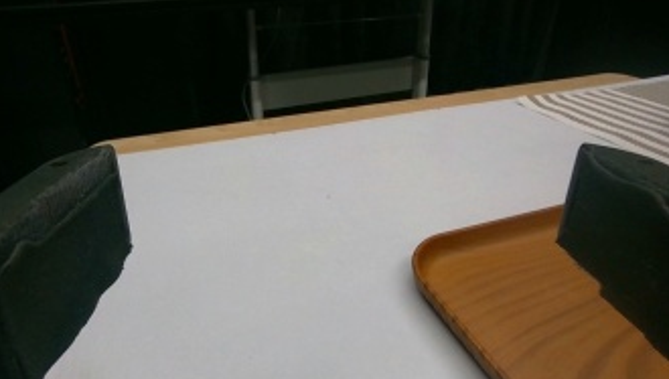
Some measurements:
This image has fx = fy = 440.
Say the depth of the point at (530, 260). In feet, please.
0.9 feet
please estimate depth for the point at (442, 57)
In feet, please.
6.3 feet
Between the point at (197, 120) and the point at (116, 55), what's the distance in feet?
1.3 feet
